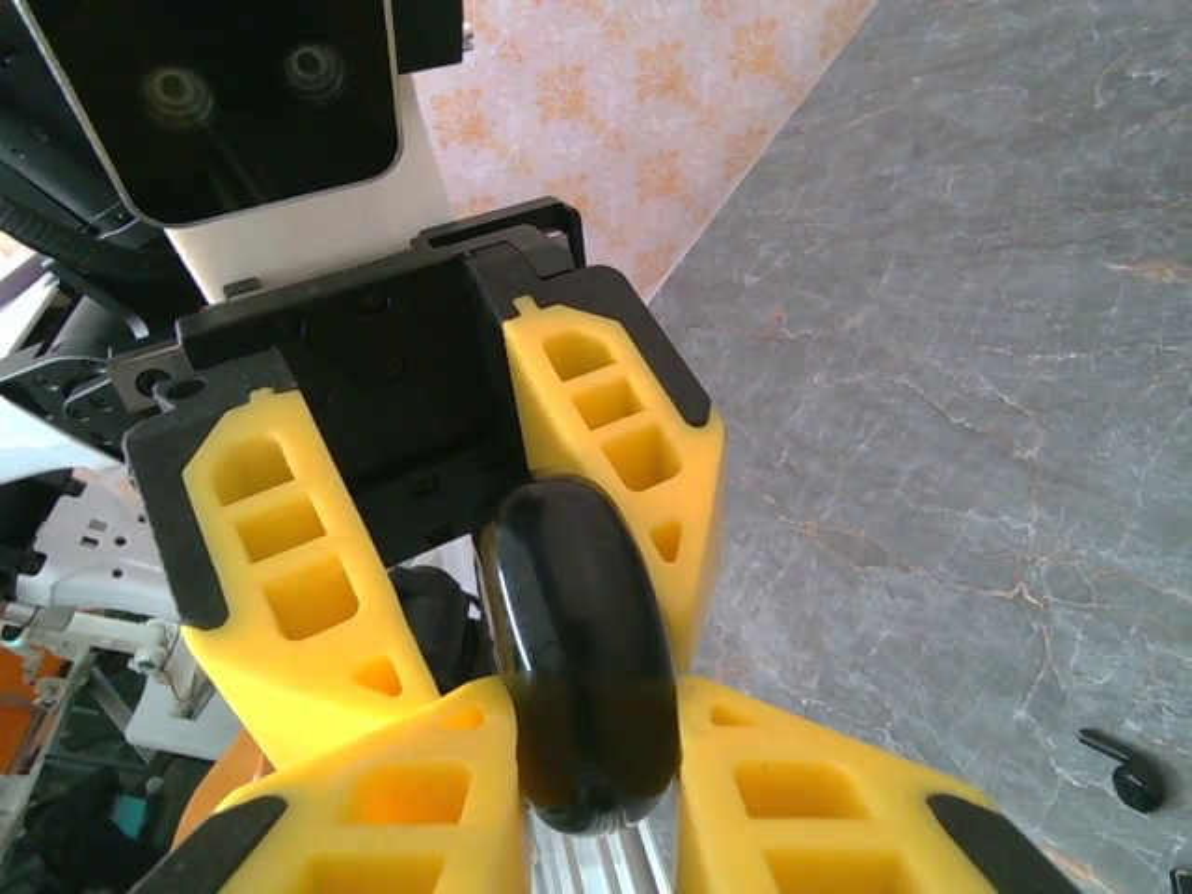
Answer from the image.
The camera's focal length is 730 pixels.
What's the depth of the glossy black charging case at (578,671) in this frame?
About 7.9 centimeters from the camera.

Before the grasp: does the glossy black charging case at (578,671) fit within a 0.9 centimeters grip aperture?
No

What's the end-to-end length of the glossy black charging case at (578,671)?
Roughly 4.1 centimeters.

